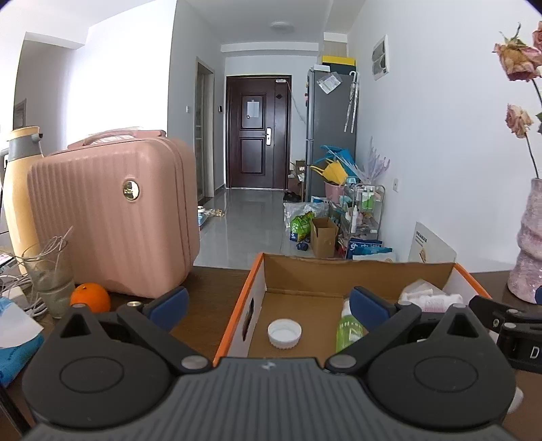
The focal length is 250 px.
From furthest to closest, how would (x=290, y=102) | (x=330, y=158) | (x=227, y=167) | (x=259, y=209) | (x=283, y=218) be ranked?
(x=227, y=167) > (x=290, y=102) > (x=259, y=209) > (x=283, y=218) > (x=330, y=158)

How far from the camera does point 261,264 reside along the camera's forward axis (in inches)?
13.81

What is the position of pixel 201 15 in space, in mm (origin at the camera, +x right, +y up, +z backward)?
(-871, 2700, -2317)

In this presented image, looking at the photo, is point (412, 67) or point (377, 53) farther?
point (377, 53)

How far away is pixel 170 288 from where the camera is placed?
0.330 metres

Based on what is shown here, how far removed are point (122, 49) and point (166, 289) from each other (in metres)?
2.990

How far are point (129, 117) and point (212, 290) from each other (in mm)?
2612

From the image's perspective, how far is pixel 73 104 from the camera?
2.147 metres

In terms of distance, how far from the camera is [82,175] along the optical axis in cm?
26.7

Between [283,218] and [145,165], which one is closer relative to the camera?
[145,165]

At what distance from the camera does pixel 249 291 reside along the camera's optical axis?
0.287 m

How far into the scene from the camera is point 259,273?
33.8 centimetres

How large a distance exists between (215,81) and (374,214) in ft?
10.627

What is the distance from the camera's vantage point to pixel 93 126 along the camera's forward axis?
2.241 metres

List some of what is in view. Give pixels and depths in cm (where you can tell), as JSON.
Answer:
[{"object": "white cap", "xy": [284, 333], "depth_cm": 28.0}, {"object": "green spray bottle", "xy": [349, 332], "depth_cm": 25.8}, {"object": "glass", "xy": [50, 281]}, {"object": "pink suitcase", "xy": [112, 217], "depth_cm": 28.8}]

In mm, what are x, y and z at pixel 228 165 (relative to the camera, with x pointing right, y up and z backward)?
(-758, 1109, -4502)

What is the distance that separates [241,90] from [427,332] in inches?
183.60

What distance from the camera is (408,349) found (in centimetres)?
5.9
